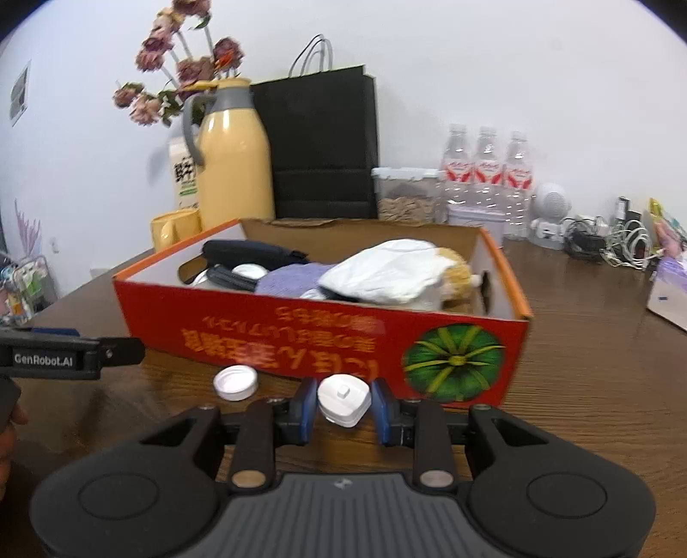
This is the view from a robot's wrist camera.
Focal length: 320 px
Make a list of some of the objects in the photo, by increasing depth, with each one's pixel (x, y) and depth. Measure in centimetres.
round white cap: [343, 399], 13.9 cm
red cardboard box: [454, 360], 17.4 cm
round white cap: [238, 382], 21.0 cm
white cloth: [397, 271], 21.4 cm
purple cloth: [293, 280], 27.5 cm
round white cap: [251, 271], 28.1 cm
dried flower: [228, 53], 39.0 cm
dried flower: [190, 71], 42.3 cm
yellow thermos jug: [231, 154], 45.4 cm
yellow mug: [168, 229], 45.7 cm
dried flower: [145, 111], 46.2 cm
dried flower: [123, 97], 48.9 cm
clear plastic bottle: [518, 169], 51.2 cm
clear plastic food container: [403, 194], 52.5 cm
black paper bag: [321, 128], 52.6 cm
clear plastic bottle: [487, 167], 53.0 cm
clear plastic bottle: [456, 165], 54.7 cm

